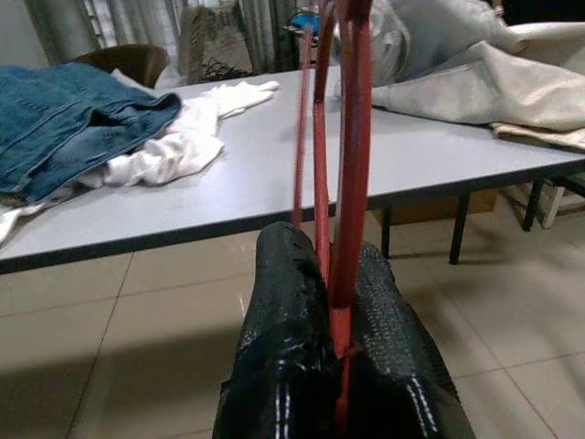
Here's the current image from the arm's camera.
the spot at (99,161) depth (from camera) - 41.3 cm.
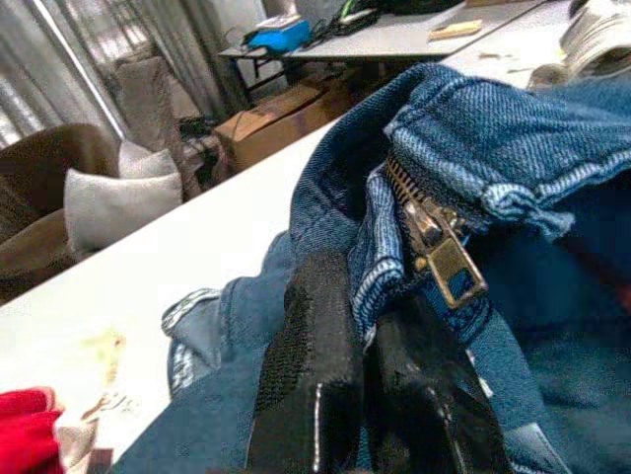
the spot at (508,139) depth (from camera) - 6.3 cm.
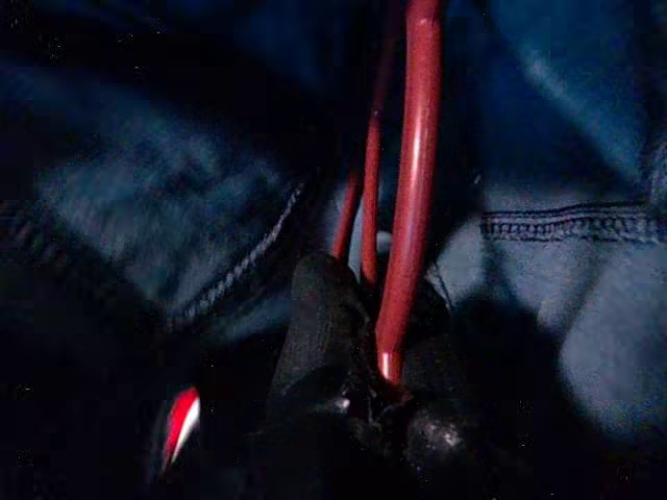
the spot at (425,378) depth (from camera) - 6.3 cm.
